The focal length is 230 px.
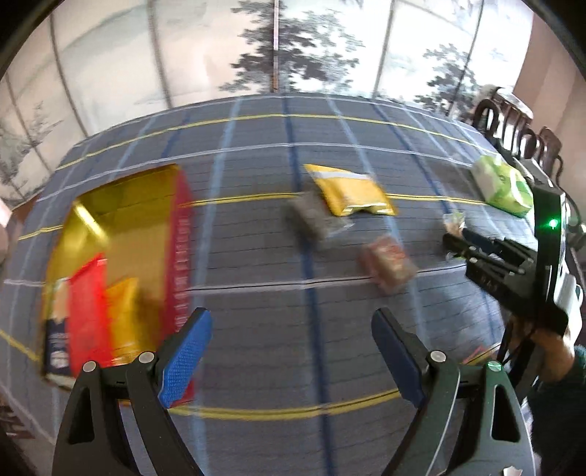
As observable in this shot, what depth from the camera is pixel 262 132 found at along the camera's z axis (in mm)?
334

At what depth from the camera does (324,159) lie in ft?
0.977

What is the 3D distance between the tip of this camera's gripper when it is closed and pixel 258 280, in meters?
0.076

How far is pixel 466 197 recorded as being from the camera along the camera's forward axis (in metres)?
0.281

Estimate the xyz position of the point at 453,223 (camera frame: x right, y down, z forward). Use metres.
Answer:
(0.203, -0.032, 0.230)

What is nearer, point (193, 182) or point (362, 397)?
point (362, 397)

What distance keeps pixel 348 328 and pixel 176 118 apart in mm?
501

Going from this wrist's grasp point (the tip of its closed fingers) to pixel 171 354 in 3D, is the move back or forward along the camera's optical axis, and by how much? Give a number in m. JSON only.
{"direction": "back", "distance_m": 0.062}

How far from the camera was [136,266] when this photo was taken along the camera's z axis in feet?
0.669

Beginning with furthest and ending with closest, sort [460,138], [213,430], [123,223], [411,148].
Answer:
[460,138] > [411,148] > [123,223] > [213,430]

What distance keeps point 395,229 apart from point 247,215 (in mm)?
166

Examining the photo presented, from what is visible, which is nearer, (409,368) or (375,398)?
(409,368)

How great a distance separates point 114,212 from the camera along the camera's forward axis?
23.6 cm

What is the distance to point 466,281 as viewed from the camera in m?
0.204

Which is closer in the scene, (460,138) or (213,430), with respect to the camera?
(213,430)

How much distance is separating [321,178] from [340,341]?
15.8 centimetres

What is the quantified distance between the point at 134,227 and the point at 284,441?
27.6cm

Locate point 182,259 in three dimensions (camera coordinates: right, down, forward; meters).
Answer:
(-0.099, 0.009, 0.187)

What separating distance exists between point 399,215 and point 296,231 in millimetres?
128

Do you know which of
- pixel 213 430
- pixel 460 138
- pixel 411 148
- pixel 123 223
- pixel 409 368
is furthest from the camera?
pixel 460 138

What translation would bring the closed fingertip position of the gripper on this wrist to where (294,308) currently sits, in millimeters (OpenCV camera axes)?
(2, 16, 58)

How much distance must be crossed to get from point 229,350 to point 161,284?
0.315 feet

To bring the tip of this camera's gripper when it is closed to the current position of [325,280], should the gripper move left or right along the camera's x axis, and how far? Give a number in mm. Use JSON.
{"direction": "right", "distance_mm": 31}

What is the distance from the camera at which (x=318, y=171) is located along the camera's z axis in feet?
0.758

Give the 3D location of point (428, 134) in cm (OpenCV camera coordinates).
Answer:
(30.1, -25.4, 38.6)

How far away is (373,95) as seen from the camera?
880mm

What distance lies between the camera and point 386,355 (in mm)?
85
